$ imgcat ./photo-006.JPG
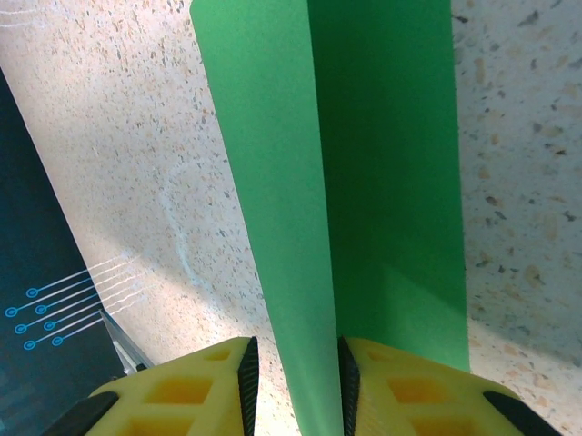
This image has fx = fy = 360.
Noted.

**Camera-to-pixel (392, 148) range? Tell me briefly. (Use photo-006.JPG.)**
Roughly 3.2 inches.

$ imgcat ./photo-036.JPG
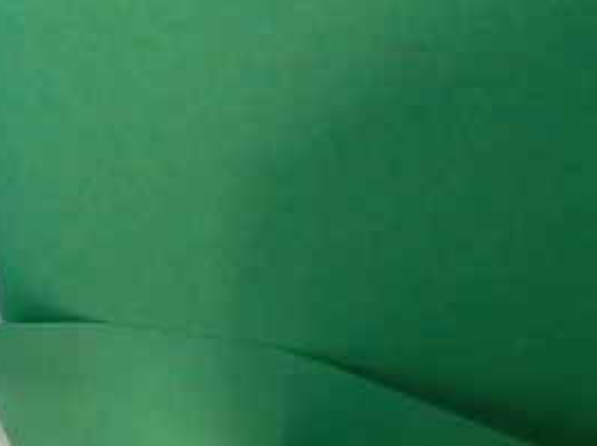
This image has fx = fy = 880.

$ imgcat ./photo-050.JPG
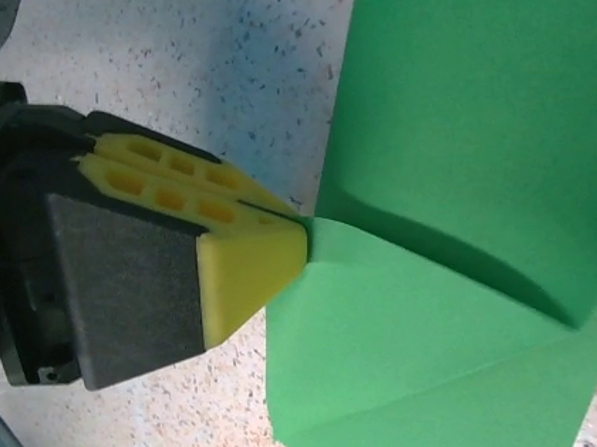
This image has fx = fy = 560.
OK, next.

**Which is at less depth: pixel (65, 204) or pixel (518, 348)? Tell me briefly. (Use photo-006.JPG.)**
Looks like pixel (518, 348).

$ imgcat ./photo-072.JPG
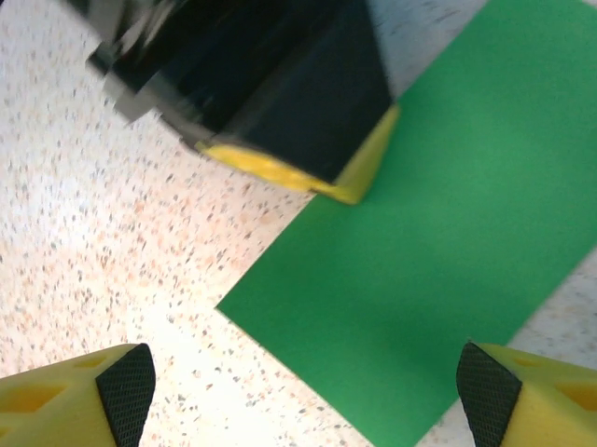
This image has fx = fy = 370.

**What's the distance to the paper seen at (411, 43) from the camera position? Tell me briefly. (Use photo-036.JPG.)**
That's 2.8 inches.

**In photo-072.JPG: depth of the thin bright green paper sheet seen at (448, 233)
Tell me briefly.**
I'd estimate 6.1 inches.

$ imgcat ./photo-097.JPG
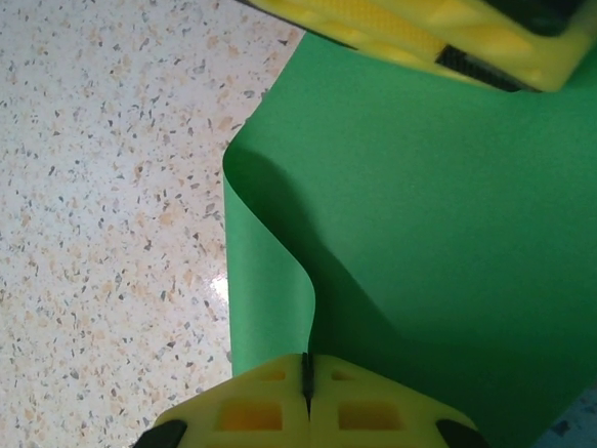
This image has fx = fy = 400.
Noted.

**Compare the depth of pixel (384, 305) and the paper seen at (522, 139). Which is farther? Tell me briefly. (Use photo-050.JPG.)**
Pixel (384, 305) is more distant.

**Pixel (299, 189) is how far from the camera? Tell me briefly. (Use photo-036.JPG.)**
Roughly 3.2 inches from the viewpoint.

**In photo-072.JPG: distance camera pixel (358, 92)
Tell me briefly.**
4.3 inches.

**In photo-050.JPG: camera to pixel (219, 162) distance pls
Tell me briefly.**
6.8 inches or so.

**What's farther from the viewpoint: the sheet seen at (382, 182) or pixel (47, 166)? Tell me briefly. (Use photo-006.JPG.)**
That's pixel (47, 166).

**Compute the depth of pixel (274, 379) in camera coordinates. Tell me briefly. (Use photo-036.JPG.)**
The depth is 3.6 inches.

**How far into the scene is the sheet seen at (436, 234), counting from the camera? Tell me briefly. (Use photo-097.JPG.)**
It's roughly 3.5 inches from the lens.

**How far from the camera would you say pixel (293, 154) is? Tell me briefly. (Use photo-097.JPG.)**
Roughly 4.2 inches from the viewpoint.

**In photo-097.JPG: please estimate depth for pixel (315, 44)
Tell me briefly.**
The camera is 4.2 inches from pixel (315, 44).

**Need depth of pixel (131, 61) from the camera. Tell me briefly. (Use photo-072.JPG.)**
Depth: 3.9 inches.

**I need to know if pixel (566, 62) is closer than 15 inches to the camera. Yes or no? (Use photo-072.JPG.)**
Yes.

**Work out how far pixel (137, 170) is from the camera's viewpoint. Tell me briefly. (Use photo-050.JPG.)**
Pixel (137, 170) sits about 5.7 inches away.

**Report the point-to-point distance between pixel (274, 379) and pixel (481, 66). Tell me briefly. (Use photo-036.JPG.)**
Around 1.6 inches, point to point.

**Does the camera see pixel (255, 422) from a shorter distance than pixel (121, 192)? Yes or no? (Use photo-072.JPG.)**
Yes.

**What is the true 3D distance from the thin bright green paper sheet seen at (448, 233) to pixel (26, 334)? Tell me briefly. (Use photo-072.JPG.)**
roughly 9.1 inches

